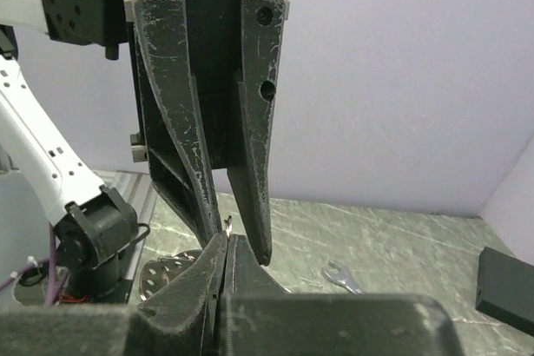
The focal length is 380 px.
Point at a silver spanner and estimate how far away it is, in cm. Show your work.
Pixel: (338, 275)
Edge pixels: (324, 267), (360, 286)
Apparent size = sqrt((360 - 324)^2 + (286 - 267)^2) = 41 px
True size: about 6.2 cm
Distance = focal length * true size / apparent size = 380 * 6.2 / 41 = 57.5 cm
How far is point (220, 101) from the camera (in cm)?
19.5
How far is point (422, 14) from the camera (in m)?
0.603
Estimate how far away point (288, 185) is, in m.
0.784
